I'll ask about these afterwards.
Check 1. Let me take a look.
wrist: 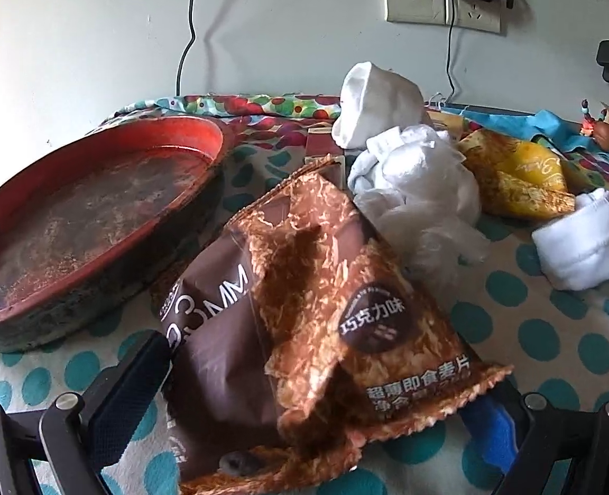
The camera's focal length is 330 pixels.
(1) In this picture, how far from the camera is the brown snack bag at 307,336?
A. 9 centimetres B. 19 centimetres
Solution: A.
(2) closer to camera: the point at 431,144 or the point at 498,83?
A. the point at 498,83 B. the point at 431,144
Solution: B.
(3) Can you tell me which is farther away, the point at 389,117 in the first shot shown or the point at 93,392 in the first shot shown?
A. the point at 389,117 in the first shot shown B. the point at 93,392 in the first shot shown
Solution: A.
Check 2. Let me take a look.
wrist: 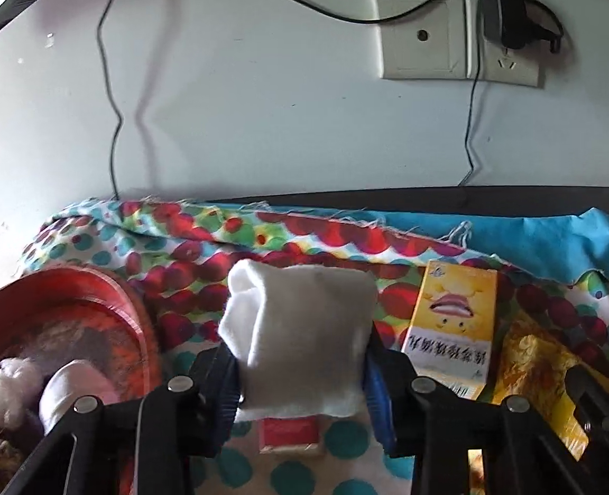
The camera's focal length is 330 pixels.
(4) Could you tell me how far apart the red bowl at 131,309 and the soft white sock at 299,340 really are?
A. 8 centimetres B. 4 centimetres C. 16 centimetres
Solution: C.
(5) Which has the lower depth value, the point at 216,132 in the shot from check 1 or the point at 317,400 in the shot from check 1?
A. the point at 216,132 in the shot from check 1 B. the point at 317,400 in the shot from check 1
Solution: B.
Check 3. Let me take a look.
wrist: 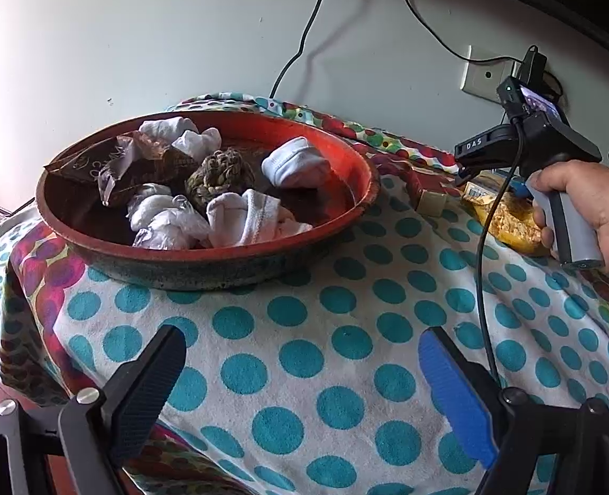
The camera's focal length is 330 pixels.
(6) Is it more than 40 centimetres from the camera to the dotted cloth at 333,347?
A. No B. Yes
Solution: A.
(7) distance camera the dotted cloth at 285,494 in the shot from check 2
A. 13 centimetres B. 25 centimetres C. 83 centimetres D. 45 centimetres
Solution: A.
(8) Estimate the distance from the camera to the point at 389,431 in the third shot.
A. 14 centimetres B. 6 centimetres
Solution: A.
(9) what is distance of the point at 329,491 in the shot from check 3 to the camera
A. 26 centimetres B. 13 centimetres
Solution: B.
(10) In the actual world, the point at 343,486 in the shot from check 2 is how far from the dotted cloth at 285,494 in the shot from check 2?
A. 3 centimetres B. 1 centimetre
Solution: A.
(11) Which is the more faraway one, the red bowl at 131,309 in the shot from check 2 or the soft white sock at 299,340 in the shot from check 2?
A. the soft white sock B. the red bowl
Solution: B.
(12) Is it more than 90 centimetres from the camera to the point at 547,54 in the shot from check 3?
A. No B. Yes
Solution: A.
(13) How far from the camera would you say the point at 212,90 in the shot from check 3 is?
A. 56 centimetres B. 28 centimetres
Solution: A.
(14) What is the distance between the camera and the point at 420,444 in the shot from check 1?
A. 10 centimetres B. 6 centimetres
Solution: A.
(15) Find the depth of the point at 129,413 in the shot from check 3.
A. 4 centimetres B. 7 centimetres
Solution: B.
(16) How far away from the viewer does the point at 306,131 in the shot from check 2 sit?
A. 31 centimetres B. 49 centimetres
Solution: A.
